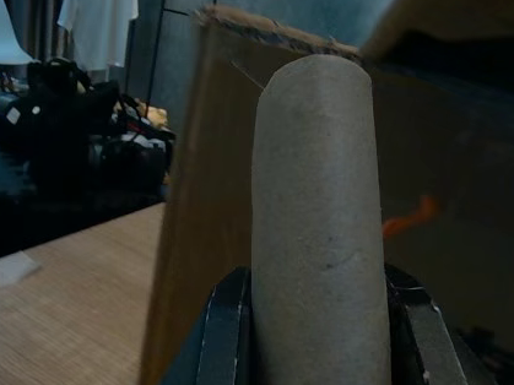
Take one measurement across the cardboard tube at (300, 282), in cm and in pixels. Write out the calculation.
Physical size ≈ 2.2 cm
Edge pixels: (252, 282), (384, 282)
Size in the image = 384 - 252 = 132 px
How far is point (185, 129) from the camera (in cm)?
20.8
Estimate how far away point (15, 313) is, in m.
0.302
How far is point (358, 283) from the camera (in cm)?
7.6
